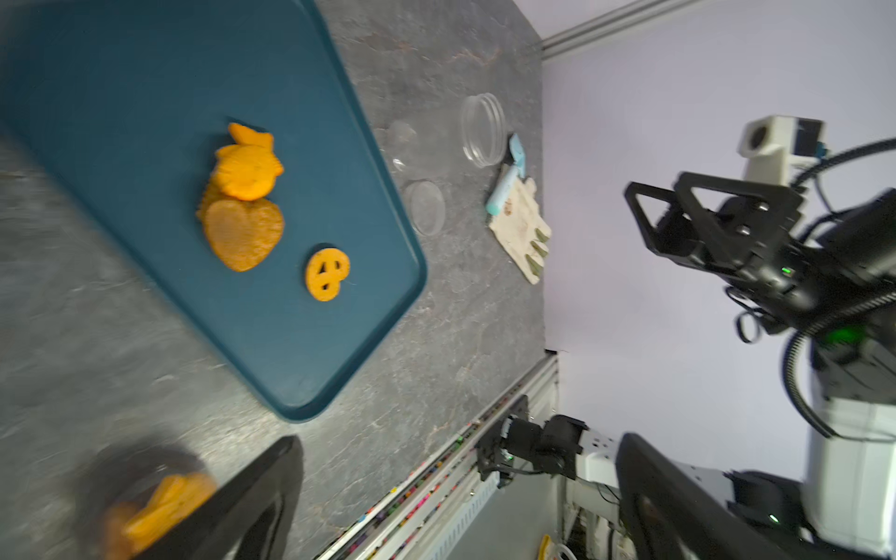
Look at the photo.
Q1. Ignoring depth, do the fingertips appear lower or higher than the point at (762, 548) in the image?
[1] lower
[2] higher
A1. [2]

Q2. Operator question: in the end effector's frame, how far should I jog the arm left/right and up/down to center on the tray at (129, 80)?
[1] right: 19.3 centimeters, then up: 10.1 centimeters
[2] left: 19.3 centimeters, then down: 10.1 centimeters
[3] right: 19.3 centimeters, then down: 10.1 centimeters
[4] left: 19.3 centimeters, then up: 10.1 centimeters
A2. [4]

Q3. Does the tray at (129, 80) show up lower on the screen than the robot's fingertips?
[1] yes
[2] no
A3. [2]

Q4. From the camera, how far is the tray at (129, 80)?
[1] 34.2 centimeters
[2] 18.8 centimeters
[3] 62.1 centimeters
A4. [2]

